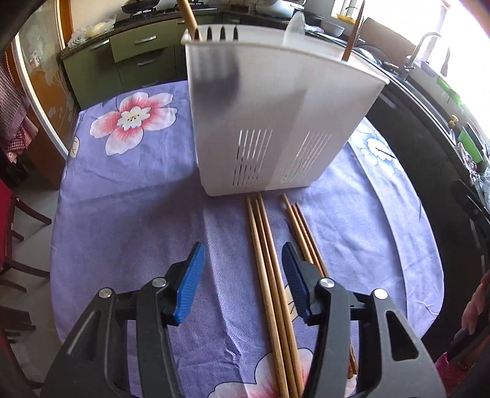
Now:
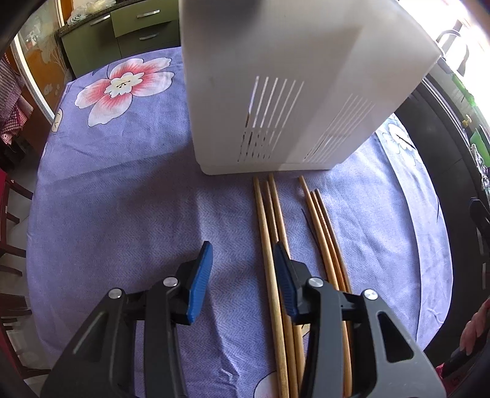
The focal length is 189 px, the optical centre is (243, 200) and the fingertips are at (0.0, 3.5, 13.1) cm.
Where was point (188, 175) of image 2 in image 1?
[195, 196]
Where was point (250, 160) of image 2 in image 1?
[242, 185]
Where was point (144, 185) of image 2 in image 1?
[162, 204]
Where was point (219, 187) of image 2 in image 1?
[220, 205]
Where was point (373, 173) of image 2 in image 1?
[349, 185]
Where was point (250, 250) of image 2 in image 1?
[246, 251]
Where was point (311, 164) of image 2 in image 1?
[291, 183]
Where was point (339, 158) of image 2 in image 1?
[314, 176]
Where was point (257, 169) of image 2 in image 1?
[248, 190]
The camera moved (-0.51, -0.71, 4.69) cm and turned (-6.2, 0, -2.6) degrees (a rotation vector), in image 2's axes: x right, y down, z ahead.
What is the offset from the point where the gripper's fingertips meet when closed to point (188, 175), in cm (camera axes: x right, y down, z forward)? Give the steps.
Same point in image 1: (195, 196)
Lens distortion: small
Corrected for the turn = (195, 196) rotated by (6.2, 0, 2.6) degrees = (195, 173)
Shift in x = 195 - 188 = 7 px, too small to triangulate
Depth ≈ 15.1 cm
Right of the camera ≈ -4.6 cm
Down from the camera ≈ -2.1 cm
From the fingertips = (right, down, depth) - fingertips = (-4.6, -2.1, 15.1) - (0.0, 3.5, 13.1) = (-4.6, -5.6, 2.0) cm
Between the fingers? no
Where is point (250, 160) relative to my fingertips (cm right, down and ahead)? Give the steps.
Same point in image 1: (242, 185)
Lens distortion: small
Corrected for the turn = (242, 185) rotated by (6.2, 0, 2.6) degrees = (243, 164)
Shift in x = 243 - 250 = -7 px, too small to triangulate
Depth ≈ 13.7 cm
Right of the camera = (x - centre x) · depth / focal length = (250 - 243) · 13.7 / 189 = 0.5 cm
Down from the camera = (y - centre y) · depth / focal length = (160 - 200) · 13.7 / 189 = -2.9 cm
From the fingertips = (right, down, depth) - fingertips = (0.5, -2.9, 13.7) - (0.0, 3.5, 13.1) = (0.5, -6.4, 0.6) cm
Between the fingers? no
